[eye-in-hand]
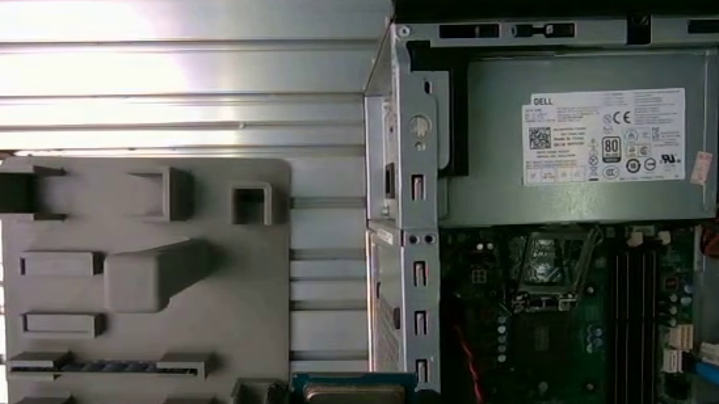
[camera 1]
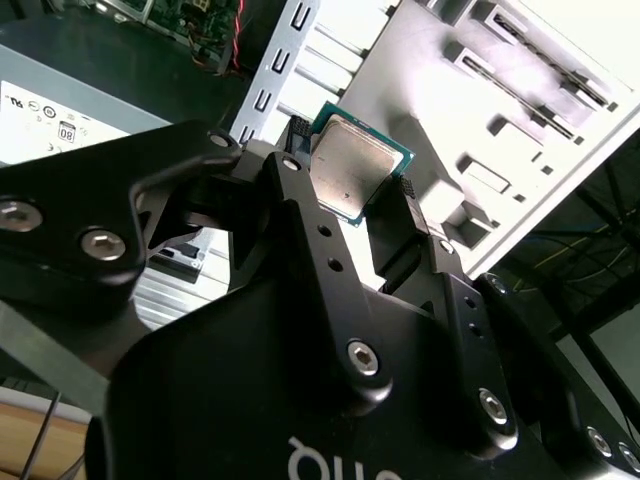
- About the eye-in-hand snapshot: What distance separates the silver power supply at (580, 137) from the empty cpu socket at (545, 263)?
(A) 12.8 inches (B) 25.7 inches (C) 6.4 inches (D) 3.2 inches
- C
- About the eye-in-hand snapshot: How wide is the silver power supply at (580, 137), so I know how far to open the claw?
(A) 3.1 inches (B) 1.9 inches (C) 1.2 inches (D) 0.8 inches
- A
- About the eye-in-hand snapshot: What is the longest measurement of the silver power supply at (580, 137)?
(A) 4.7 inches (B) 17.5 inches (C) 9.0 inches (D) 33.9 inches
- A
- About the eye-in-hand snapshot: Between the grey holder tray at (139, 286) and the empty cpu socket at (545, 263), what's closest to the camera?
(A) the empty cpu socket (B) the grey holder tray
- B
